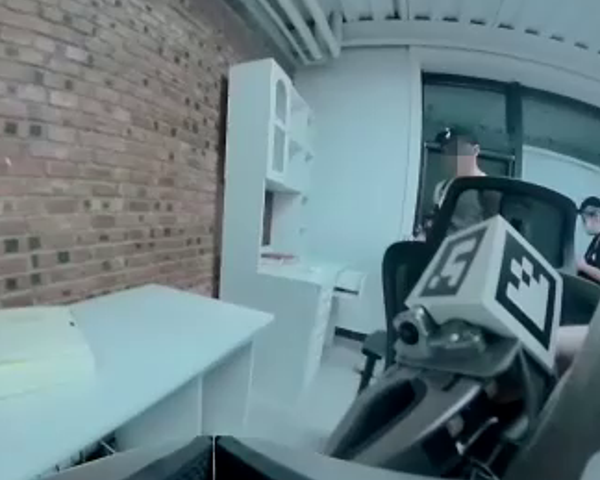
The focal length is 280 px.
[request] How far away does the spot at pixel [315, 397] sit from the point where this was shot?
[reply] Maybe 1.639 m.
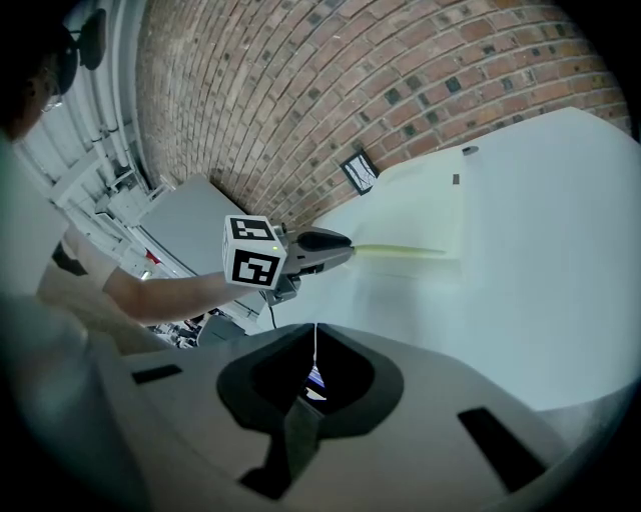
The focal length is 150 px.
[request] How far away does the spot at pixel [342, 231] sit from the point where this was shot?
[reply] Maybe 0.520 m.
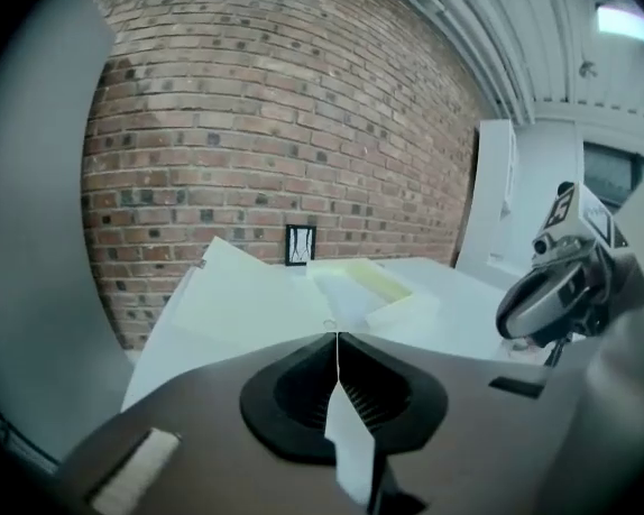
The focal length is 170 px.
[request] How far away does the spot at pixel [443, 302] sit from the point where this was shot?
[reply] Maybe 0.471 m.
